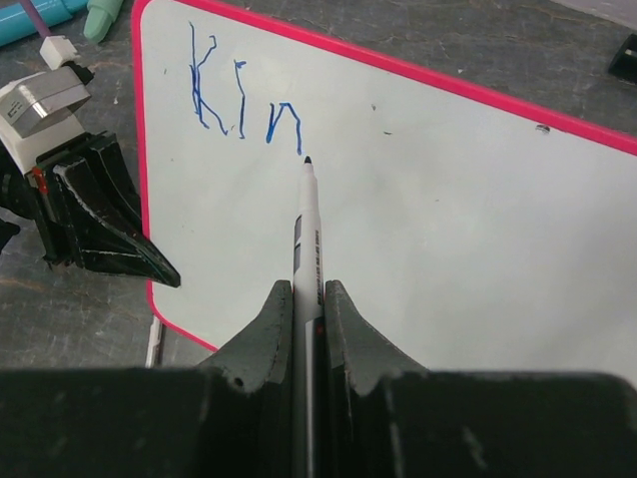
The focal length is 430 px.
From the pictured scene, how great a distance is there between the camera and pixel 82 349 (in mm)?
417

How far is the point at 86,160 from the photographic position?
0.322 metres

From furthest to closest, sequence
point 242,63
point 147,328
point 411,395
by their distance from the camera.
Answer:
1. point 147,328
2. point 242,63
3. point 411,395

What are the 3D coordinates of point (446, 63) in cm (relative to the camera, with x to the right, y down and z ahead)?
(13.6, -18.7, 46.1)

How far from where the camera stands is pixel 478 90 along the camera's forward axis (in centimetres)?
19.5

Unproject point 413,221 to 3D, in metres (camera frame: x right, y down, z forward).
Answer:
(0.053, -0.009, 0.241)

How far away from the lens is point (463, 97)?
0.199m

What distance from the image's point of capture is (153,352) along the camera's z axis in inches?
15.81

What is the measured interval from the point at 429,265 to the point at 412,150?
7.0cm

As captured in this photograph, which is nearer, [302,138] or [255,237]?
[302,138]

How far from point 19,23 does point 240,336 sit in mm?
597

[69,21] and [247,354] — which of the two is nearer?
[247,354]

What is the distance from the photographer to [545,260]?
0.221 metres

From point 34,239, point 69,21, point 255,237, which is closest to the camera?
point 255,237

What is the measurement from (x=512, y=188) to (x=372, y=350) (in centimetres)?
16.0

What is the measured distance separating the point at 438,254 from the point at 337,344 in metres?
0.173

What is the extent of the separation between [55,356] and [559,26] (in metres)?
0.619

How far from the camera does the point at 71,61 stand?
30.1 centimetres

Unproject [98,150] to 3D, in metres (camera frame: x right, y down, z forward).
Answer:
(-0.162, -0.065, 0.317)

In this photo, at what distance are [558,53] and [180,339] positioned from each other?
482 mm

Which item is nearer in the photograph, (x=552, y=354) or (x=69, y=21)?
(x=552, y=354)

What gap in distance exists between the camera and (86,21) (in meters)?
0.520

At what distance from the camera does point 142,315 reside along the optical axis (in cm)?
42.1
